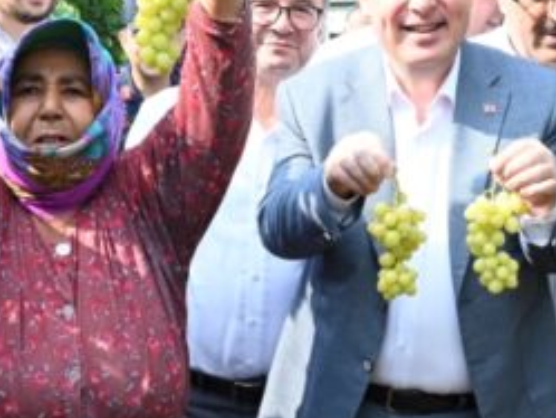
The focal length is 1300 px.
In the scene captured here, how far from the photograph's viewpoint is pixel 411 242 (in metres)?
2.47

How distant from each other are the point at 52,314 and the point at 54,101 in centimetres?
37

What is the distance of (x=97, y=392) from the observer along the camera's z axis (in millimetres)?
2199

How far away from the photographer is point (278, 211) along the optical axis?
260 centimetres

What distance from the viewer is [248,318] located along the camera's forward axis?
10.1ft

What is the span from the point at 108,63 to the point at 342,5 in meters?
13.1

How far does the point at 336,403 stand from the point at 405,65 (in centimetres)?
73

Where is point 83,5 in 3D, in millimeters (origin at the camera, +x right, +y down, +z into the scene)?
(-1625, -1704, 11182)

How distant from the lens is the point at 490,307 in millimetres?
2668

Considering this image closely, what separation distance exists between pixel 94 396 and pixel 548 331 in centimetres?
109

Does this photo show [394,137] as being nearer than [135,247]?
No

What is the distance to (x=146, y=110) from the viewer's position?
3.35m

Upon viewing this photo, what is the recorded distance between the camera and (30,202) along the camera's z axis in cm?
232

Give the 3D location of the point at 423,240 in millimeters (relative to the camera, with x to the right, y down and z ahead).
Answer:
(280, 60, 2497)

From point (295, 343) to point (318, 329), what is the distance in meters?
0.10

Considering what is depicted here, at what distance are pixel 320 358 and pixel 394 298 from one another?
0.23 metres

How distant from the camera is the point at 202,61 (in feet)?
7.26

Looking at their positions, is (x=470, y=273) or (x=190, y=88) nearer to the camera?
(x=190, y=88)

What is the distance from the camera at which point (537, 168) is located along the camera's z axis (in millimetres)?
2397

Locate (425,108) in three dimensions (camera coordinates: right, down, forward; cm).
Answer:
(32, -22, 281)
